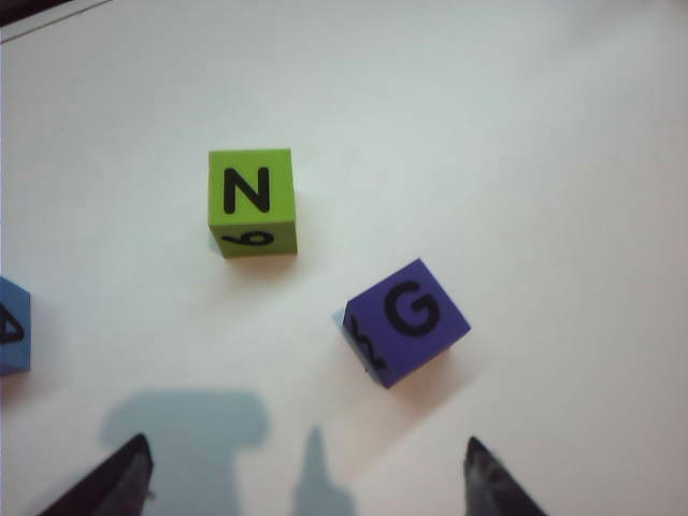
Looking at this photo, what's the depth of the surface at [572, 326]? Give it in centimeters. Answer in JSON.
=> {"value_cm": 32.3}
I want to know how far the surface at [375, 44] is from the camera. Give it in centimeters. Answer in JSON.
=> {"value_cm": 40.4}
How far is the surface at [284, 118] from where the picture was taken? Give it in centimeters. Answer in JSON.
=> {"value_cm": 37.1}
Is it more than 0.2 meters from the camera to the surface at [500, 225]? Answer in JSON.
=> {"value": true}
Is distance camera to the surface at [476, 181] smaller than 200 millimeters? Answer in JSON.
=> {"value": false}
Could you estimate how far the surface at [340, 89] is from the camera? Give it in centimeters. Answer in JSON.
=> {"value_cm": 38.4}
